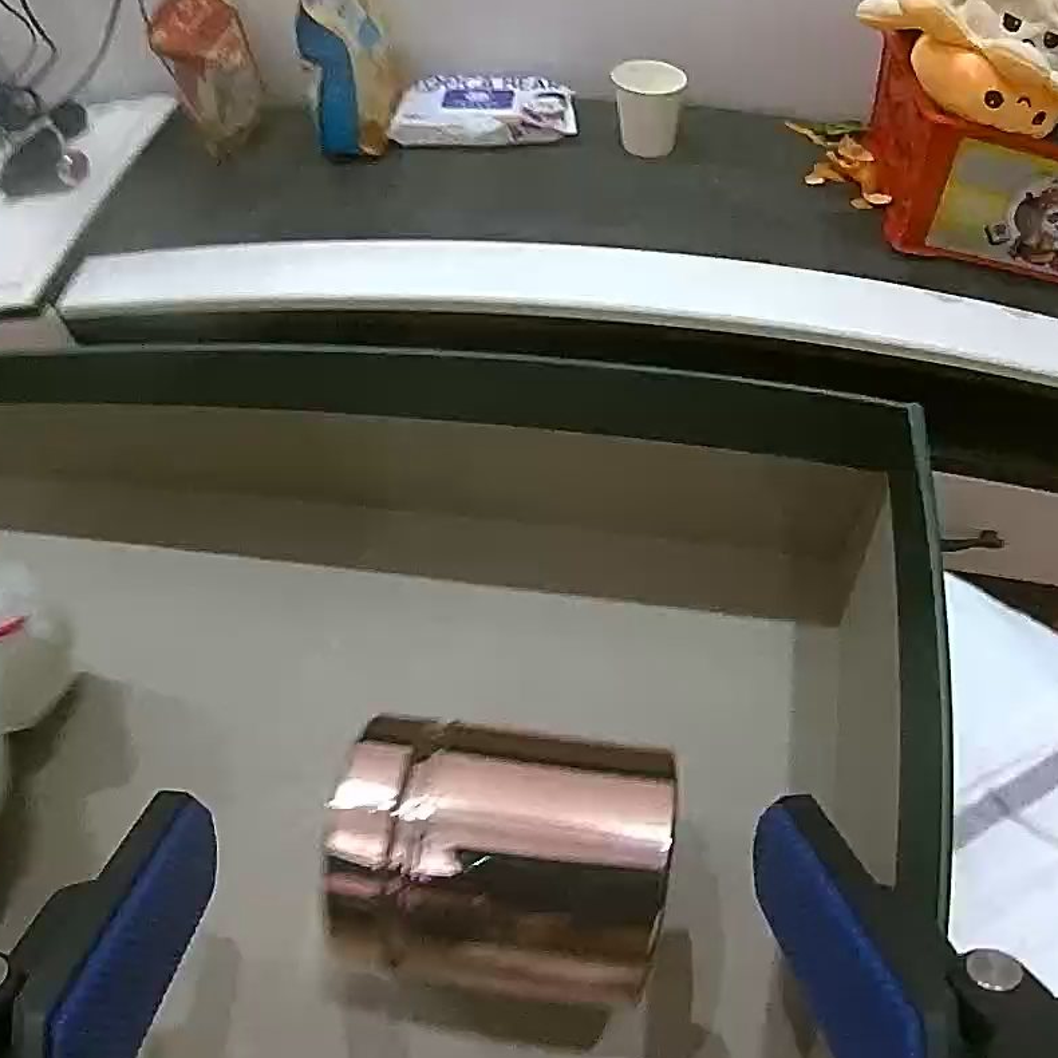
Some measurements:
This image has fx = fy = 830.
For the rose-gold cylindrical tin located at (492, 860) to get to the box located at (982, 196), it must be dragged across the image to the right.
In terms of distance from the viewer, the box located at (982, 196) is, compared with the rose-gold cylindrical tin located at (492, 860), farther.
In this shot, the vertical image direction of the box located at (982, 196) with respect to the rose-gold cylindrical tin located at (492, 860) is up.
